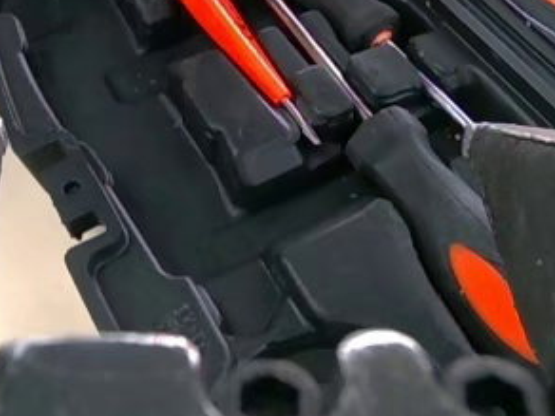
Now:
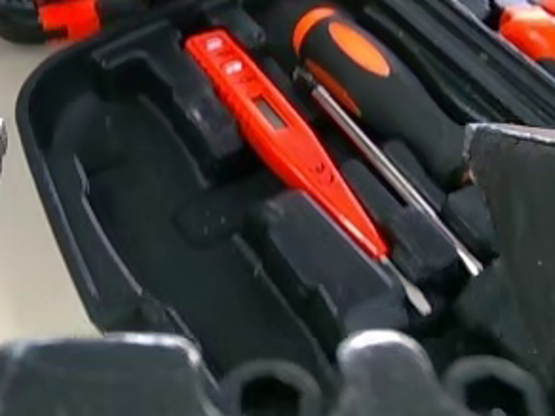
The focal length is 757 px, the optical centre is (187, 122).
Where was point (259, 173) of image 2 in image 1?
[187, 40]
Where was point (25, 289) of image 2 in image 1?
out of view
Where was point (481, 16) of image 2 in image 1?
out of view
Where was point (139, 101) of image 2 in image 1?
out of view
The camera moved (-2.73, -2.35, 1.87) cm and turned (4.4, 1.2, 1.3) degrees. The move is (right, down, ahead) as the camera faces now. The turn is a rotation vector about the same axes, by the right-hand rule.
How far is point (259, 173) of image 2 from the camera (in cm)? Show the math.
Match in image 1: (187, 40)
Lens distortion: small
Corrected for the turn = (187, 40) rotated by (-4.4, -1.2, -1.3) degrees = (170, 99)
Shift in x = 170 - 259 = -89 px
Pixels from centre = 170 - 187 = -17 px
Depth = (focal length × move right - pixels from centre × move ahead) / shift = (757 × (-2.73) - (-17) × 1.87) / (-89) = (-2066.61 - (-31.79)) / (-89) = -2034.82 / (-89) = 22.9 cm
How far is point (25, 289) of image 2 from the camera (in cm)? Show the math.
Match in image 1: out of view, so can't triangulate
Depth by eye ≈ 22.2 cm
